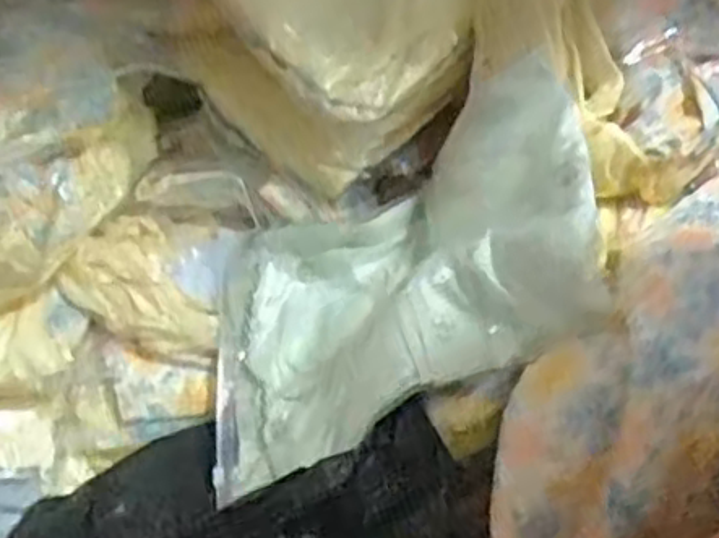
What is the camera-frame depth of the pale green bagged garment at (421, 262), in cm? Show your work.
Edge pixels: (542, 60), (218, 502)
Physical span across the line of sight: about 35.2 cm
Apparent span = sqrt((542 - 218)^2 + (502 - 60)^2) = 548 px
Focal length: about 930 px
Distance from the camera = focal length * physical span / apparent span = 930 * 35.2 / 548 = 59.7 cm
